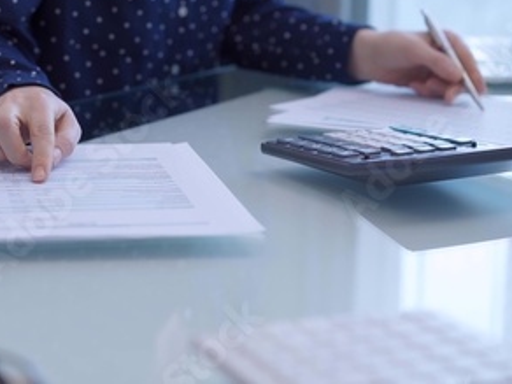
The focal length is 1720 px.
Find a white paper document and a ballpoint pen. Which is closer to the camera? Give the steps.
White paper document: at (79, 197), depth ≈ 129.6 cm
Ballpoint pen: at (453, 55), depth ≈ 163.6 cm
Compare the depths: 129.6 < 163.6
Closer to the camera: white paper document
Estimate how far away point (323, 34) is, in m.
1.776
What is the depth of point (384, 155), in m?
1.348
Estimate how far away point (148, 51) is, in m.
1.793
